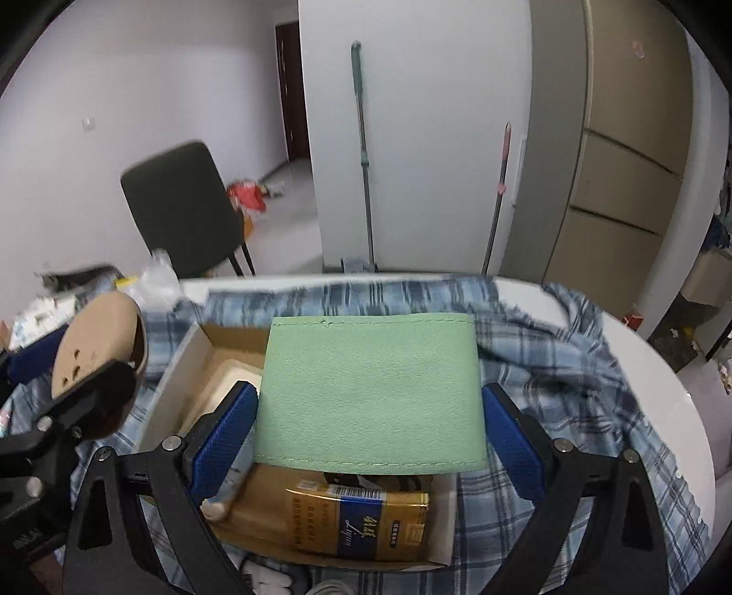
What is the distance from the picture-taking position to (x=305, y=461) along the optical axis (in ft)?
0.315

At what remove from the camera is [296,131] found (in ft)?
10.815

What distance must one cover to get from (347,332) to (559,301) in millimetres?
335

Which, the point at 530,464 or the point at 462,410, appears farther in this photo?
the point at 462,410

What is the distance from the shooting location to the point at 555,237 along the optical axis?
76.5cm

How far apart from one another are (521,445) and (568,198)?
2.951 ft

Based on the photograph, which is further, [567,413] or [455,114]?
[455,114]

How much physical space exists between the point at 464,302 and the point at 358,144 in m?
1.020

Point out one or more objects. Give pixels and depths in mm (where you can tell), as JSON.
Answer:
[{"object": "white table", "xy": [664, 380]}, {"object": "green stitched soft sheet", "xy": [371, 394], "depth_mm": 108}, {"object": "blue plaid cloth", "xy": [549, 366], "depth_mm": 208}]

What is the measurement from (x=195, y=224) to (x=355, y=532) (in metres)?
1.051

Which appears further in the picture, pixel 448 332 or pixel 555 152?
pixel 555 152

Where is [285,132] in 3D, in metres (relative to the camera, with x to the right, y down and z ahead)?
(-1.114, -2.450, 3.313)

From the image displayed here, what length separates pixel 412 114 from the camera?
3.089ft

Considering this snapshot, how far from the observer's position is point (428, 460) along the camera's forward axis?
0.304 feet

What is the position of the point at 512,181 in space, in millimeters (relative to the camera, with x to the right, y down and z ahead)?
(665, -559, 1056)

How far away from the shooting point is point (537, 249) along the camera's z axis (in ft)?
2.993

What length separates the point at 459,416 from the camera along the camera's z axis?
99 mm

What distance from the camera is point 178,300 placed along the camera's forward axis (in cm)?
31.3
